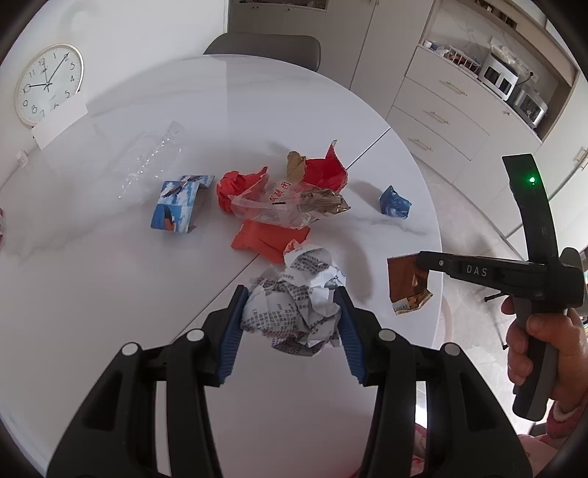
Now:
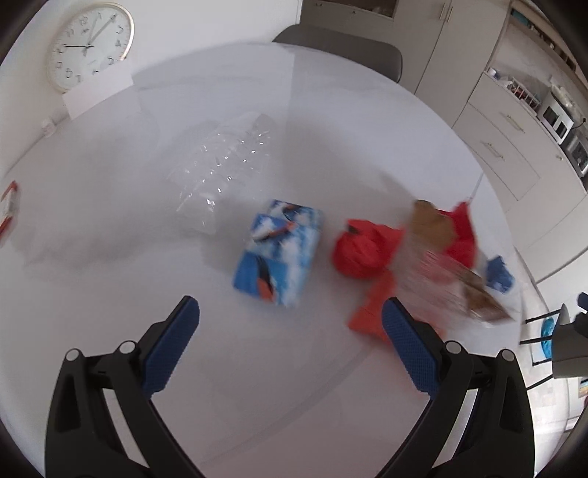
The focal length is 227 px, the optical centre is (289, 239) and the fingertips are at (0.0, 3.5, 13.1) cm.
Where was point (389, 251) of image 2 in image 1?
[248, 186]
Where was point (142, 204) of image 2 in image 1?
[100, 196]
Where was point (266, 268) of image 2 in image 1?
[169, 211]
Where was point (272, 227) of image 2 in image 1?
[172, 187]
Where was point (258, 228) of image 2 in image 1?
[164, 189]
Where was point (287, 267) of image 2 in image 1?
[181, 208]
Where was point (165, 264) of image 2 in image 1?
[115, 228]
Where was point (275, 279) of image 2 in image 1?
[174, 217]
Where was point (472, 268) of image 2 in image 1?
[337, 191]
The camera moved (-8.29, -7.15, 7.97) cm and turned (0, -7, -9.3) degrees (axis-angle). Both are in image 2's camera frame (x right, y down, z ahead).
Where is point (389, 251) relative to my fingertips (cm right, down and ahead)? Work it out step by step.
Same point in image 1: (248, 186)
Lens distortion: too large to triangulate
Estimated depth ≈ 16.6 cm
Right of the camera ≈ 7.8 cm
Down from the camera ≈ 0.9 cm
From the fingertips = (right, down, depth) - fingertips = (7.8, 0.9, 16.6) - (0.0, 3.5, 13.1) = (7.8, -2.6, 3.5) cm
Would closing now pinch that exact spot? no
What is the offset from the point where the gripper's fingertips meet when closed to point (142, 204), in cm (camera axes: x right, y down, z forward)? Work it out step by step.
Same point in image 1: (100, 196)
Lens distortion: too large to triangulate
Estimated depth ≈ 20.8 cm
Right of the camera ≈ -16.1 cm
Down from the camera ≈ -3.8 cm
From the fingertips = (right, down, depth) - fingertips = (-16.1, -3.8, 20.8) - (0.0, 3.5, 13.1) = (-16.1, -7.3, 7.7) cm
Would closing now pinch that exact spot? no
